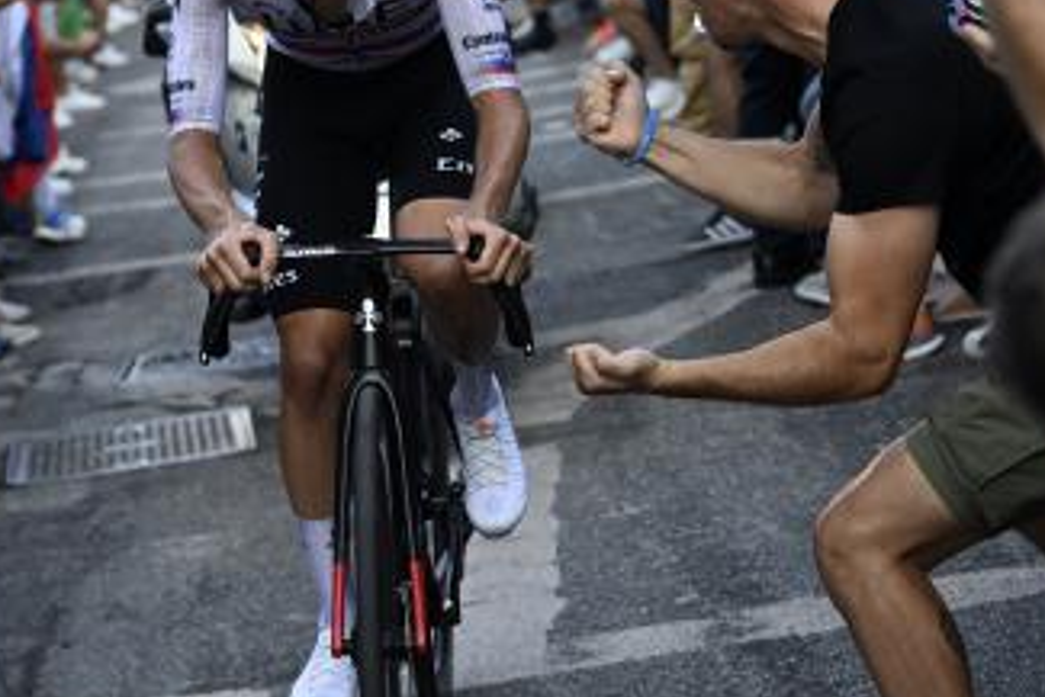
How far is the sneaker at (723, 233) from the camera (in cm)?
1246.9
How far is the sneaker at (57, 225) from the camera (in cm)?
1543.0
